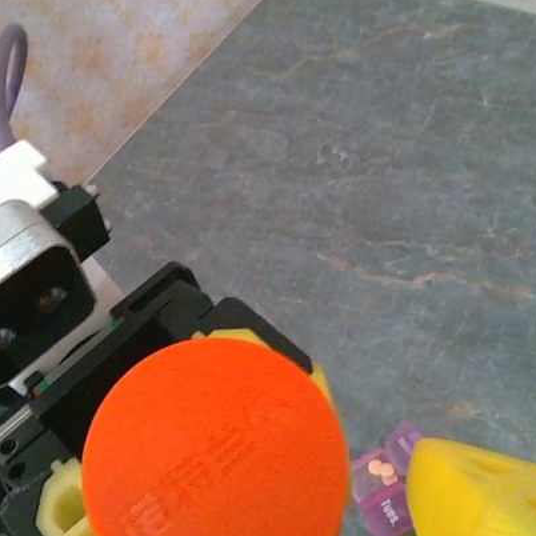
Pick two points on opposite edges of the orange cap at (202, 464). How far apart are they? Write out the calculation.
True size: about 4.8 cm
Opposite edges: (83, 464), (347, 464)
Size in the image = 347 - 83 = 264 px
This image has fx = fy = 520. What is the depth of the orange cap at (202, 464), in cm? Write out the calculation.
Depth = focal length * true size / size in the image = 520 * 4.8 / 264 = 9.5 cm
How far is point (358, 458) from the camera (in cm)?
40.6
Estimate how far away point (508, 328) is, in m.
0.40
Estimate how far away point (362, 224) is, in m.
0.50
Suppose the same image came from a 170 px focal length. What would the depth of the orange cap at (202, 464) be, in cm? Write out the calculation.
Depth = focal length * true size / size in the image = 170 * 4.8 / 264 = 3.1 cm
